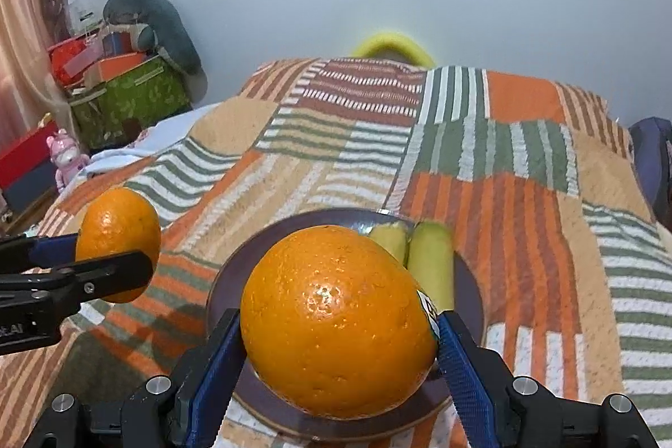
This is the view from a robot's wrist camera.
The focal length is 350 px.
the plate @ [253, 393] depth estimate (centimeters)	19.5
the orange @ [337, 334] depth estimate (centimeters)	8.9
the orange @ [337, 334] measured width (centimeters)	5.4
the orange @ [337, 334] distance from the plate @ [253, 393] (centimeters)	13.9
